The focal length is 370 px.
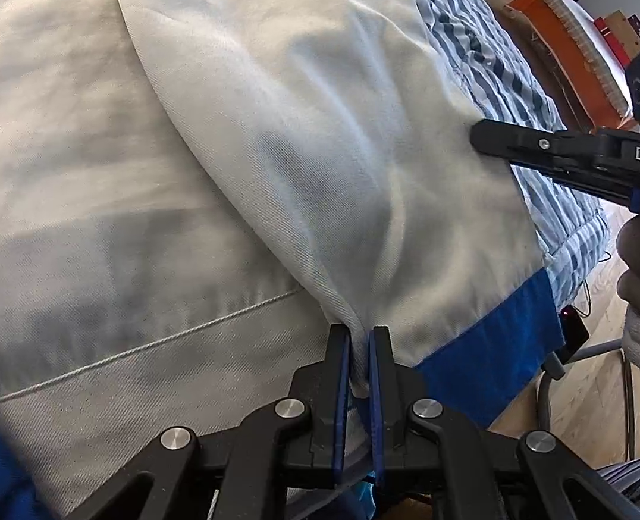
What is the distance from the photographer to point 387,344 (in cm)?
11.4

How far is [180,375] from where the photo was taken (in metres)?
0.11

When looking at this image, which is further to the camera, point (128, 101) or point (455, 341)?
point (455, 341)

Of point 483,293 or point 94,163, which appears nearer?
point 94,163

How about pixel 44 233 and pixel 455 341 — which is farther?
pixel 455 341

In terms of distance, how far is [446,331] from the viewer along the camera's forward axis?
0.504 ft

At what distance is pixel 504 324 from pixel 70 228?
195mm

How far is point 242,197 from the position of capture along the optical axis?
0.12m

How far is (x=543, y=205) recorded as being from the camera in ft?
0.73

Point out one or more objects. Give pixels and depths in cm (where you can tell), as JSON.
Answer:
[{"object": "blue hem band", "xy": [488, 344]}, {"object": "big jacket", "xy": [129, 153], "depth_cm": 11.8}]

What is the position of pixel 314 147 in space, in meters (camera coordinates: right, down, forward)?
(-0.003, -0.043, 0.136)

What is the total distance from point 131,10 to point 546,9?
1.72m

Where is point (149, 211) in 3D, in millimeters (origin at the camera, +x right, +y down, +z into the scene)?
(-59, -16, 116)

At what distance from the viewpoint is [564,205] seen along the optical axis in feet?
0.80

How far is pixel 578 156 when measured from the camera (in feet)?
0.43

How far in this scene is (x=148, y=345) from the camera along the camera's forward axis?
105mm

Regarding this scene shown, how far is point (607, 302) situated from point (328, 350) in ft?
4.23

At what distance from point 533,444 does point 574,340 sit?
2.051 ft
